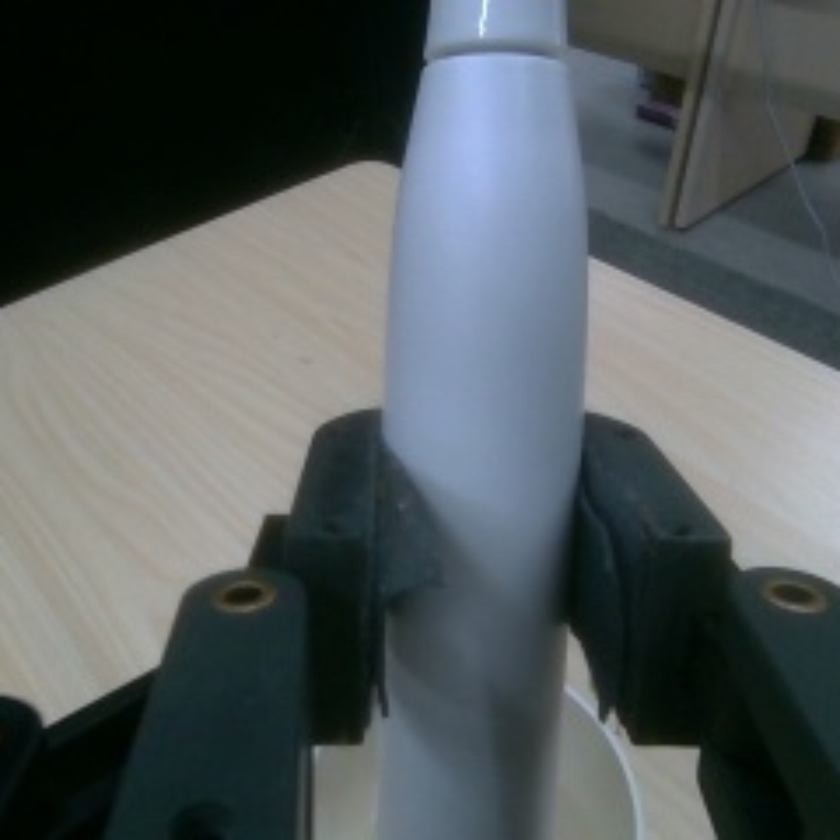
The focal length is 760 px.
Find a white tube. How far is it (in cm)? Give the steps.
Position in the image: (488, 295)
Edge pixels: (391, 444), (579, 449)
Size in the image = √((579 - 391)² + (449 - 444)²) = 188 px
True size ≈ 2.2 cm
Depth = focal length × true size / size in the image = 760 × 2.2 / 188 = 8.9 cm
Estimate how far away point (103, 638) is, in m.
0.31
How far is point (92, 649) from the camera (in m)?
0.31
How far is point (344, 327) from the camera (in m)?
0.46
